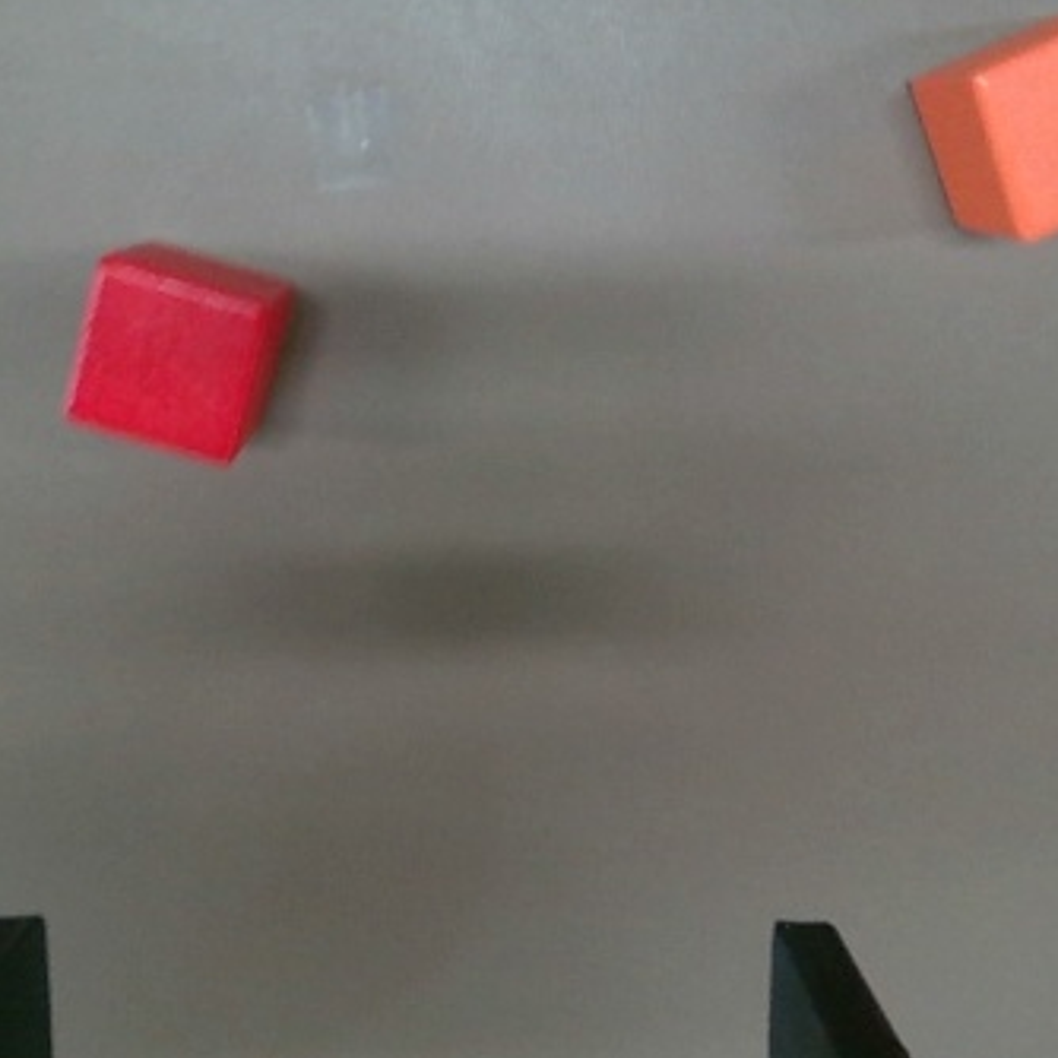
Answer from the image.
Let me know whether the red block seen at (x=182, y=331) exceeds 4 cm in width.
yes
